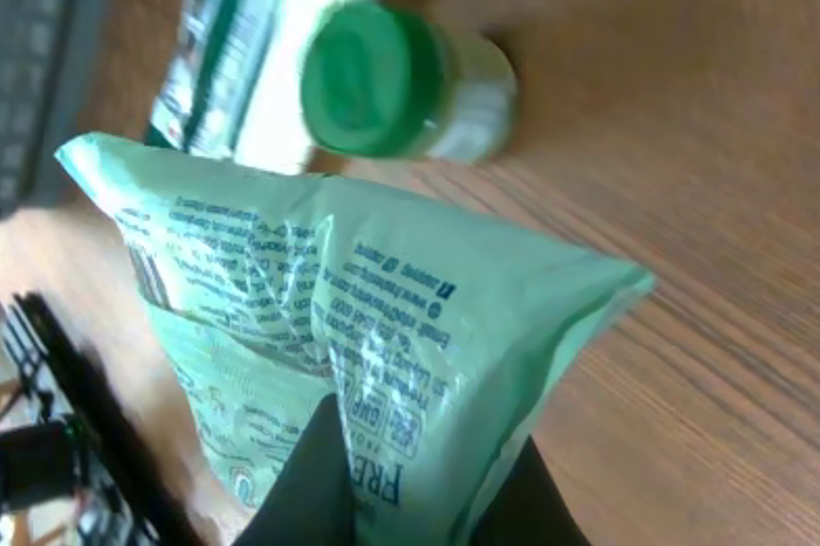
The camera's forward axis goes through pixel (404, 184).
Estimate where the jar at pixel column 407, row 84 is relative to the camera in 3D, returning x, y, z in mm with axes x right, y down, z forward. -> [1, -39, 265]
